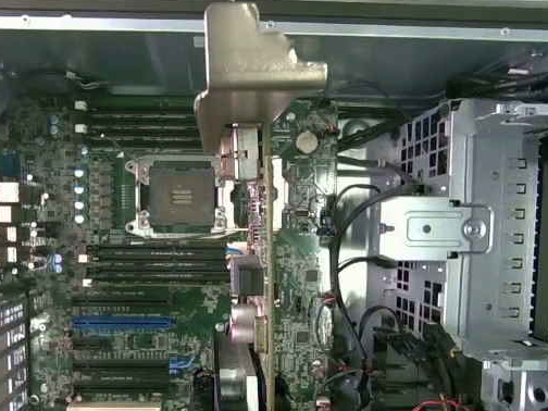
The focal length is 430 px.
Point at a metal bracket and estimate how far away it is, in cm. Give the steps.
Location: (422, 227)
Edges: (380, 228), (488, 228)
Size in pixels = 488 - 380 = 108 px
Real size ~ 8.3 cm
Depth = focal length * real size / size in pixels = 430 * 8.3 / 108 = 33.0 cm
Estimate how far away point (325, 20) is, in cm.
24.1
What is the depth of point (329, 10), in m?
0.240
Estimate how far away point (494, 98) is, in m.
0.312
